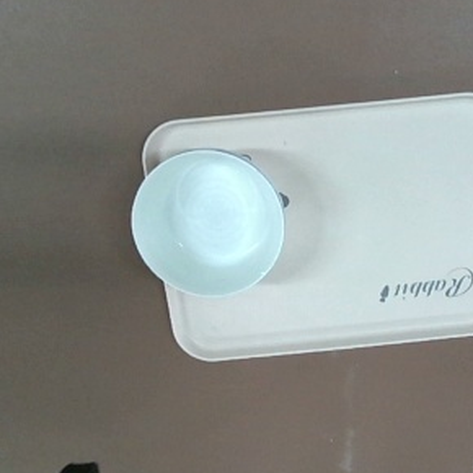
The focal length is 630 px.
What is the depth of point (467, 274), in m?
0.574
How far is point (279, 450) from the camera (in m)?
0.621
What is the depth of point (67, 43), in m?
0.511
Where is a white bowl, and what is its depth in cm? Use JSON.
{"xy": [207, 209], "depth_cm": 53.4}
